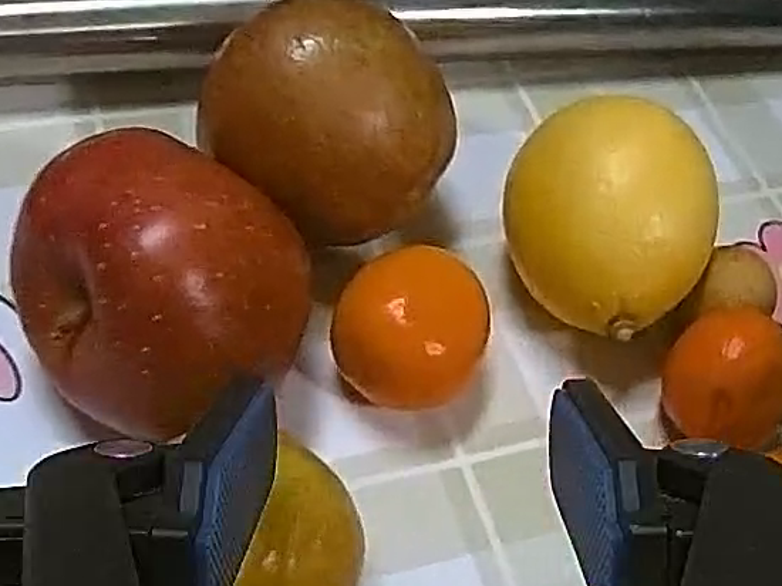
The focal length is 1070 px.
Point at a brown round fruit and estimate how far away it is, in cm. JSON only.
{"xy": [326, 111], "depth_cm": 23.7}
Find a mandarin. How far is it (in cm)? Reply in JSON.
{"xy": [410, 325], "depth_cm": 23.2}
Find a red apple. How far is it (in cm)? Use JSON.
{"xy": [155, 276], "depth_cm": 19.6}
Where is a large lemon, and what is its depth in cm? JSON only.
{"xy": [606, 212], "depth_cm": 24.6}
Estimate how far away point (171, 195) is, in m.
0.204
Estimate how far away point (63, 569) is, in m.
0.079
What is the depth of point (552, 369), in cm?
26.5
